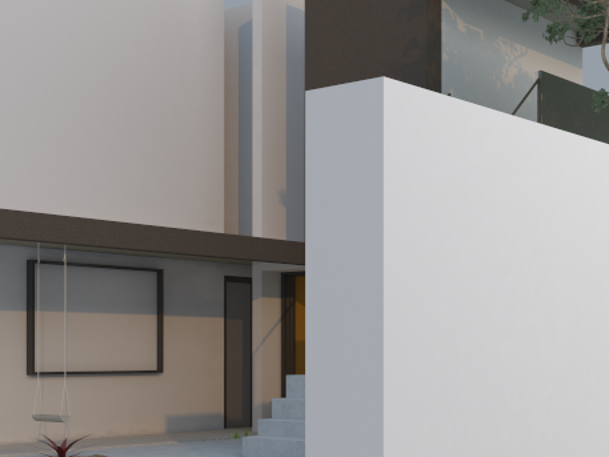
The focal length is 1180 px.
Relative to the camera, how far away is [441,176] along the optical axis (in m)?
5.97

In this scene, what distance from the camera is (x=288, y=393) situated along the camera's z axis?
11.0 metres

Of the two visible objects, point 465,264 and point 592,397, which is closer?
point 465,264

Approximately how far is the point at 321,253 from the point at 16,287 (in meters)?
7.98

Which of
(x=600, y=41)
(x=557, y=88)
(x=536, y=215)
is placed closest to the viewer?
(x=536, y=215)

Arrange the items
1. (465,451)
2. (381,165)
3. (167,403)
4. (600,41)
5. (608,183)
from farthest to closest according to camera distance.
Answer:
(600,41), (167,403), (608,183), (465,451), (381,165)

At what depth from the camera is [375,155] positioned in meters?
5.64

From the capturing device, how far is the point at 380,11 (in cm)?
1359

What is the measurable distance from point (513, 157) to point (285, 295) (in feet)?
29.0

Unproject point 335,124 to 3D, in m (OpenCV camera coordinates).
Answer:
(0.15, -0.50, 5.82)

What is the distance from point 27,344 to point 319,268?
8009mm

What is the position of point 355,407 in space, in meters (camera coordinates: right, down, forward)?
(0.24, 0.86, 5.59)

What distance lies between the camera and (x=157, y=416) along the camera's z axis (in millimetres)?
14475

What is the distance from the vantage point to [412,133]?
5794mm

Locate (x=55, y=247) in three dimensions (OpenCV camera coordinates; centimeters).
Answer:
(-279, 22, 1326)

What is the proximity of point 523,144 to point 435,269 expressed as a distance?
1.14 meters

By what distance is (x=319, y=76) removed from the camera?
1411 cm

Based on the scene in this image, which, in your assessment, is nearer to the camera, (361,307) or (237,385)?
(361,307)

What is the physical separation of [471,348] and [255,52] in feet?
31.9

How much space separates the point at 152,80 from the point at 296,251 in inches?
117

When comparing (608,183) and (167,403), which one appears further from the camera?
(167,403)

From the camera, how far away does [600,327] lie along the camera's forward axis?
7.20 m

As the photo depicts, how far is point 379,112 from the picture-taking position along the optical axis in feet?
18.5
